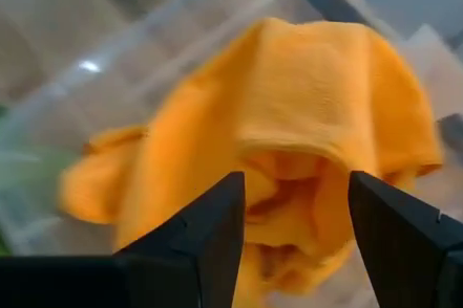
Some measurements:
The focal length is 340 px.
how do i move the hand so it points straight at the orange towel seen at x=285, y=105, left/right and up/down
0.4 centimetres left, 0.9 centimetres up
how far till the fingertips are even with the orange towel seen at x=285, y=105
A. 3.1 centimetres
B. 11.6 centimetres
C. 5.9 centimetres
C. 5.9 centimetres
